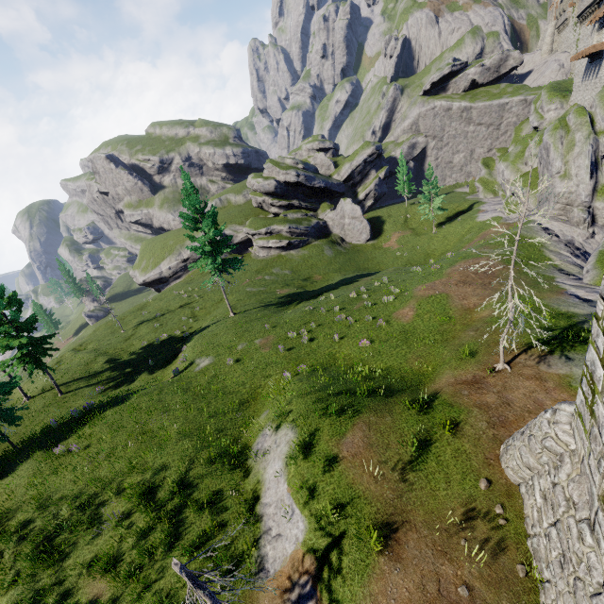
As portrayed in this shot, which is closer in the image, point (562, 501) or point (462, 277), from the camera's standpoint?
point (562, 501)

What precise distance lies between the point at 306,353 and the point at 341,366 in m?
3.51

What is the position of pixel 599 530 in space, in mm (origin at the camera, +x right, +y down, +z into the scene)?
(5646, 4340, 5727)

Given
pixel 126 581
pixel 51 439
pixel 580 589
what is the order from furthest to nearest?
pixel 51 439, pixel 126 581, pixel 580 589

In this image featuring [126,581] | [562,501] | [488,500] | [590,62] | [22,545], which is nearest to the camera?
[562,501]

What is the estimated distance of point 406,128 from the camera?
69938mm

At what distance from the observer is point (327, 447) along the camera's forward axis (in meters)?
12.0

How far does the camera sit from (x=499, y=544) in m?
8.45

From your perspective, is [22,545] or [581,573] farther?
[22,545]

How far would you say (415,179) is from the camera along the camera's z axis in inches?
2872

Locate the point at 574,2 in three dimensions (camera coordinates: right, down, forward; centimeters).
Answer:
(3361, -3699, 3728)

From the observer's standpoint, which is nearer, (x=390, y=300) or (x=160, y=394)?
(x=160, y=394)

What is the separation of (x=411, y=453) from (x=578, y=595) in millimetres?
5382

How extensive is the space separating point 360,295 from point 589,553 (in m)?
24.7

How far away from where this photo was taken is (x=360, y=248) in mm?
56125

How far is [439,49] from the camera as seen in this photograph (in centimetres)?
7762

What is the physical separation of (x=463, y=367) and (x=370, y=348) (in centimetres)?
626

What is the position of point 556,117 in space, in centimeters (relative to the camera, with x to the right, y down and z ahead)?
(3608, -2617, 4284)

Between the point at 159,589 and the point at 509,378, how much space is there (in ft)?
52.2

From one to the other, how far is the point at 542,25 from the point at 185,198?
10174 centimetres

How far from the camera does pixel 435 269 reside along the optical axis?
27219 millimetres

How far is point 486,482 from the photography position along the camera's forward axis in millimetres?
9664

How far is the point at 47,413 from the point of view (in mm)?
26547
